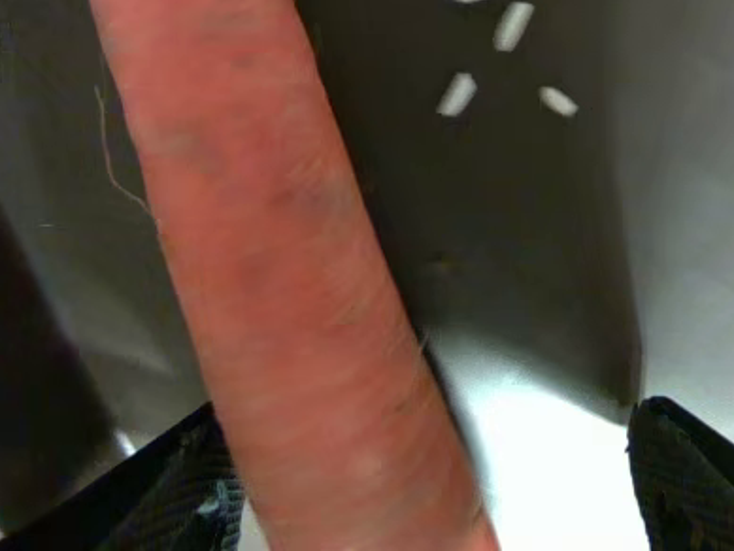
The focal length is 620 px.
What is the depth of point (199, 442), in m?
0.08
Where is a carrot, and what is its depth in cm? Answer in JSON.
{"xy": [331, 408], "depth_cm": 7.1}
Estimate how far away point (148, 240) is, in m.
0.08
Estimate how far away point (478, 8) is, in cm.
7.5
